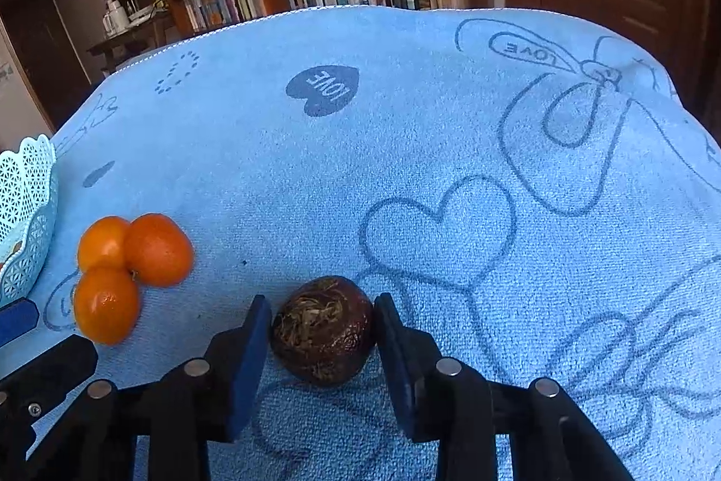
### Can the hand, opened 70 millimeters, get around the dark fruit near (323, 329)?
Yes

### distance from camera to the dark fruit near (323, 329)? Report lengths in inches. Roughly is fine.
Roughly 4 inches

